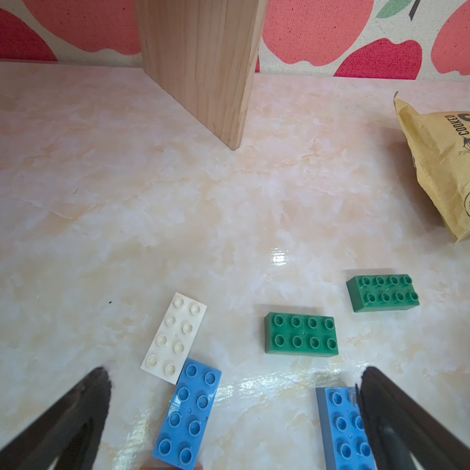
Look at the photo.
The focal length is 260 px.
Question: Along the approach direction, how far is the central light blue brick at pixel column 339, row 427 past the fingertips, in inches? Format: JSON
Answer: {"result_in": 2.2}

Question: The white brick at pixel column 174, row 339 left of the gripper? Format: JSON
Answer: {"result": true}

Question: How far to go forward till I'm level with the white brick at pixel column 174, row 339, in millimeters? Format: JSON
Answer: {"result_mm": 98}

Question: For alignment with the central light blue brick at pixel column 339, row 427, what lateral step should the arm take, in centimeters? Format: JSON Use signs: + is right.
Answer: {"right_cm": 8.1}

